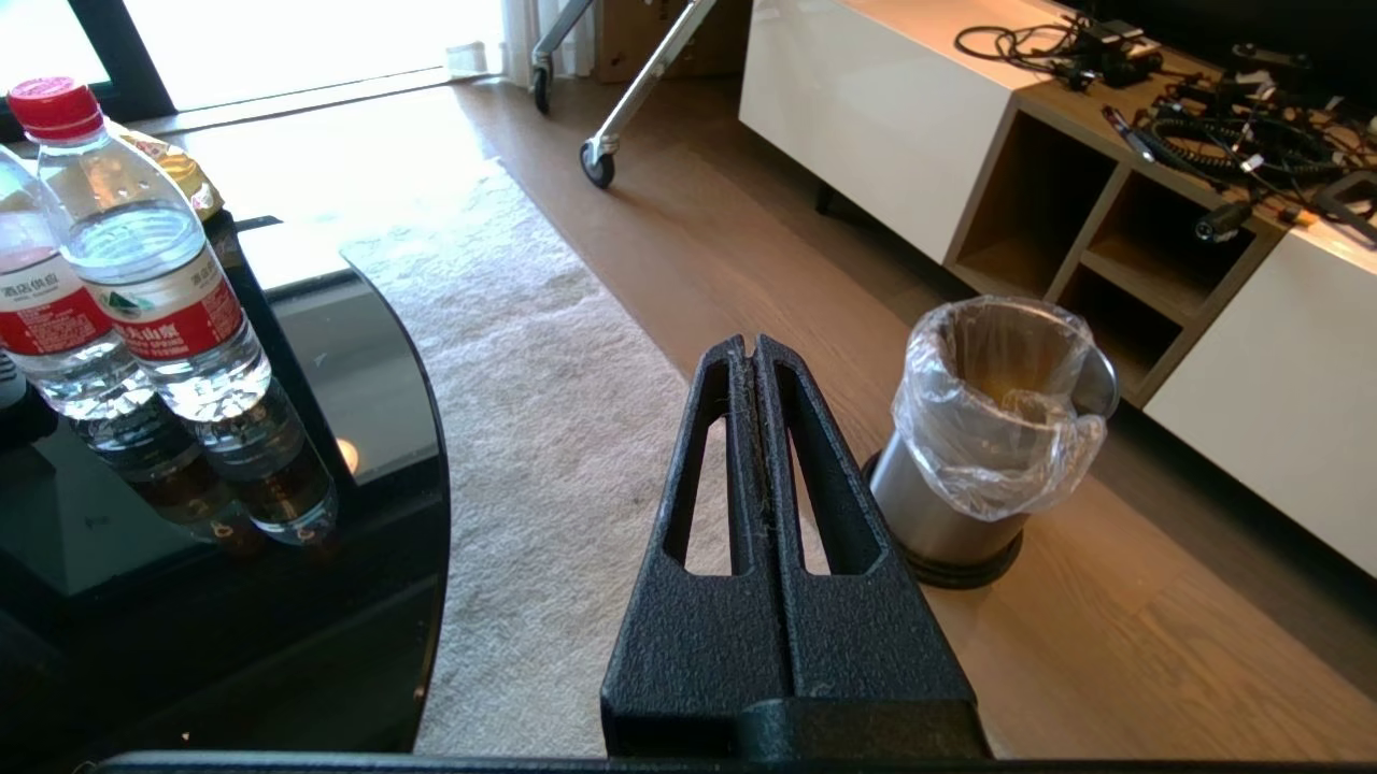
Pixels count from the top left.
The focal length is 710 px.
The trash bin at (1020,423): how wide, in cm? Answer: 19 centimetres
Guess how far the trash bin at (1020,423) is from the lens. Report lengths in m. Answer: 0.67 metres
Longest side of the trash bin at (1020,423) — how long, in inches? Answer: 14 inches
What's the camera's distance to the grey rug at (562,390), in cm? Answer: 107 centimetres
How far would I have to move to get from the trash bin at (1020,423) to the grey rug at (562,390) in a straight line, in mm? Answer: 650 millimetres
